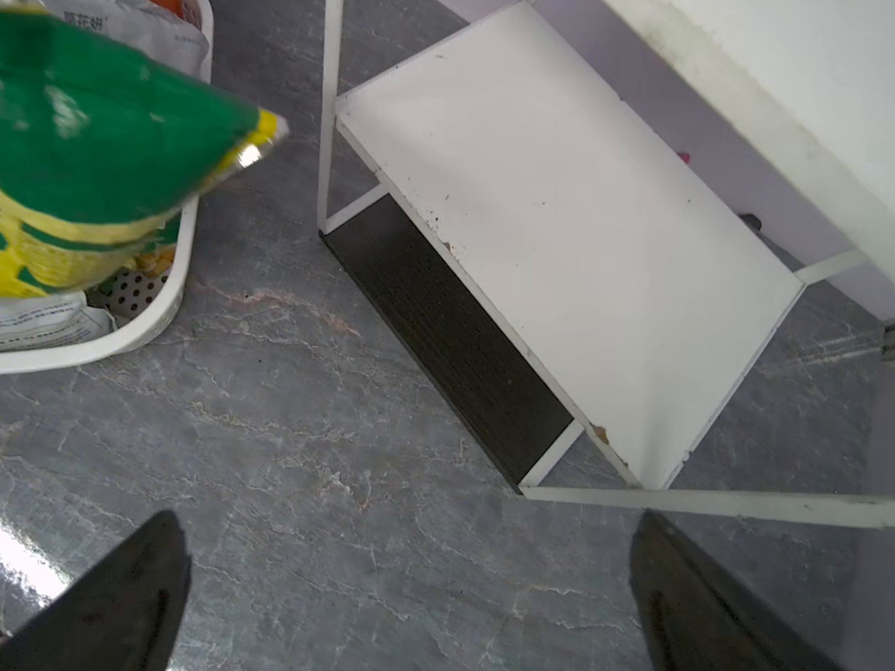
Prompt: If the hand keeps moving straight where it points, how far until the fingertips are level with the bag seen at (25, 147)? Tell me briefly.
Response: About 2 in along the axis.

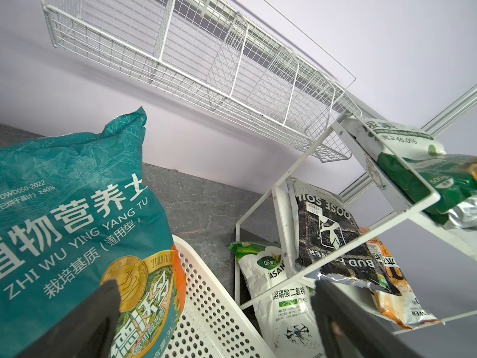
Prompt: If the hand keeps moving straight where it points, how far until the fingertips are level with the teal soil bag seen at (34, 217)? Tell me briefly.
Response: About 3 in along the axis.

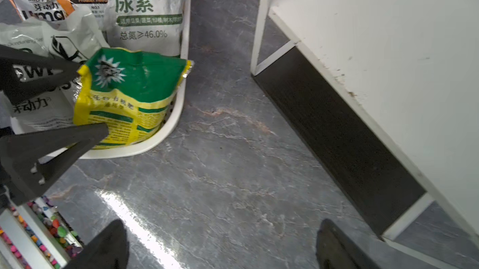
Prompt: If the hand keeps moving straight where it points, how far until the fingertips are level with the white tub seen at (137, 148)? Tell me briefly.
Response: About 6 in along the axis.

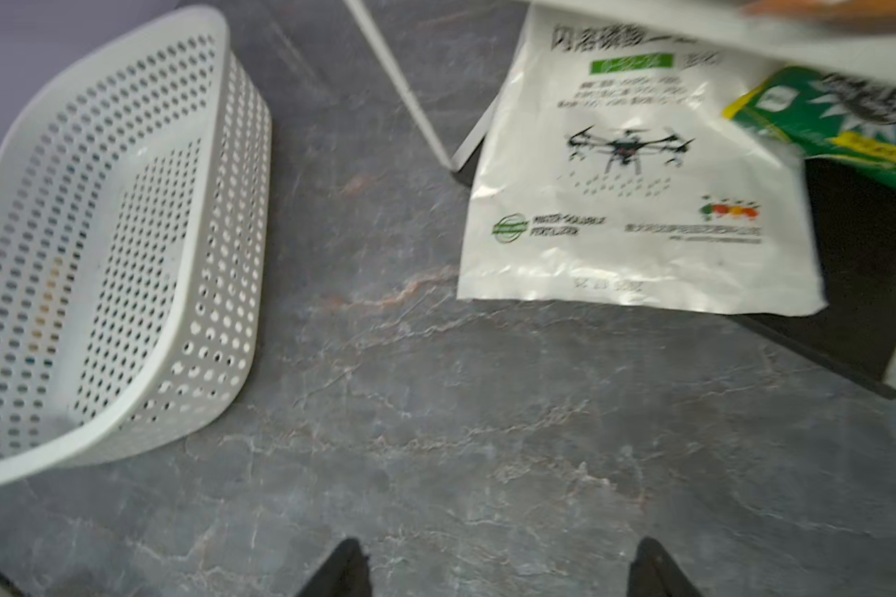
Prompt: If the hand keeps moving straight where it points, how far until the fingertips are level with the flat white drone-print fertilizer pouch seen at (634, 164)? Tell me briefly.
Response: About 9 in along the axis.

